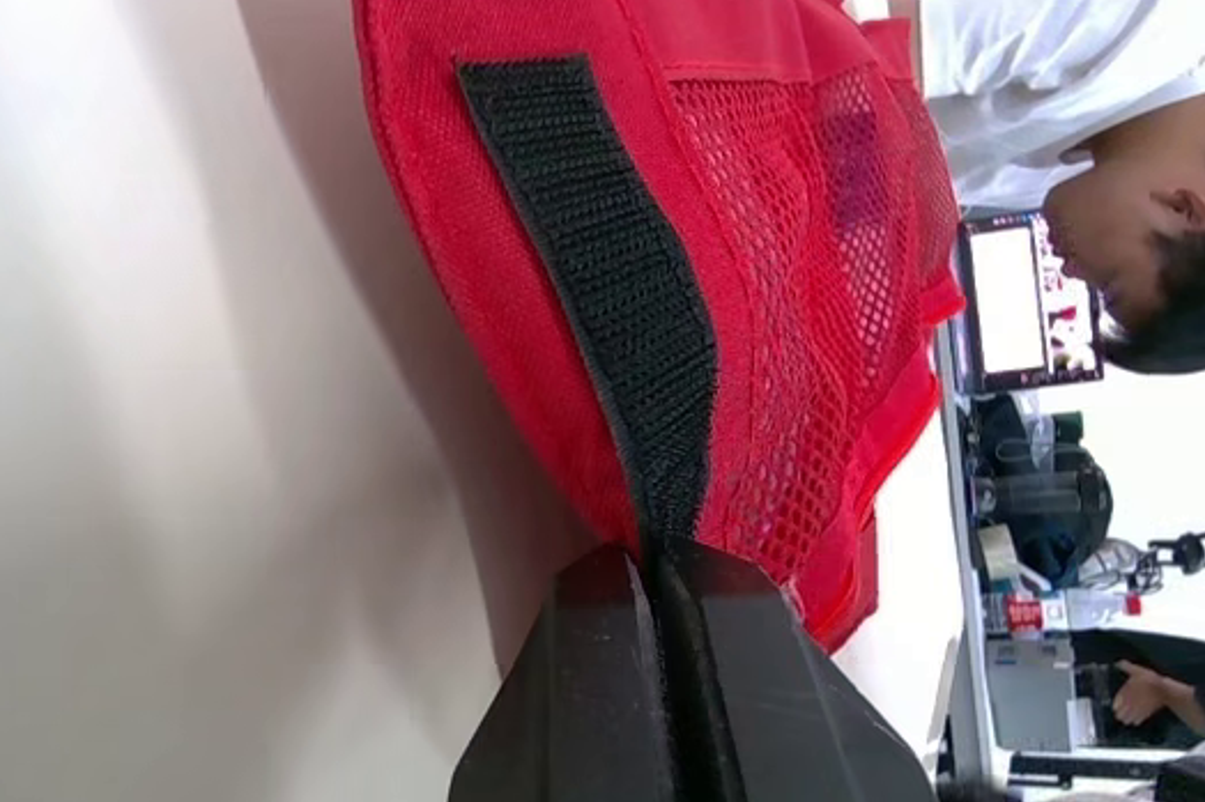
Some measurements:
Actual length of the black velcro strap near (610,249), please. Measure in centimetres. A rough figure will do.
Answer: 5 centimetres.
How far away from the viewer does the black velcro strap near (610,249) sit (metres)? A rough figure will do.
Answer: 0.10 metres.
